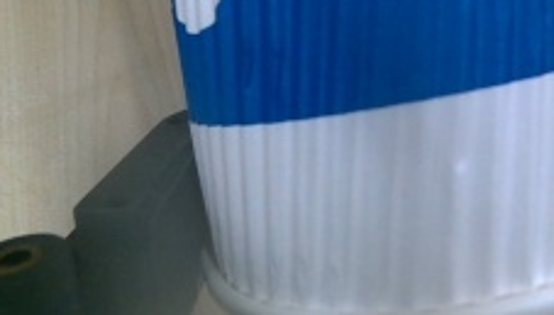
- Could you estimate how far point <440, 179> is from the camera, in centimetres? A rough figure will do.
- ~5 centimetres
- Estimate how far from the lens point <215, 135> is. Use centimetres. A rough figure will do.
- ~7 centimetres
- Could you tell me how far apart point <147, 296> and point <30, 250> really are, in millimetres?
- ~15 millimetres
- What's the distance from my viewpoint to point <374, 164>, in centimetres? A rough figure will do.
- ~6 centimetres
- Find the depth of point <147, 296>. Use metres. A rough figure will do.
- ~0.07 metres
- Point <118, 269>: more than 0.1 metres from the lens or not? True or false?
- false
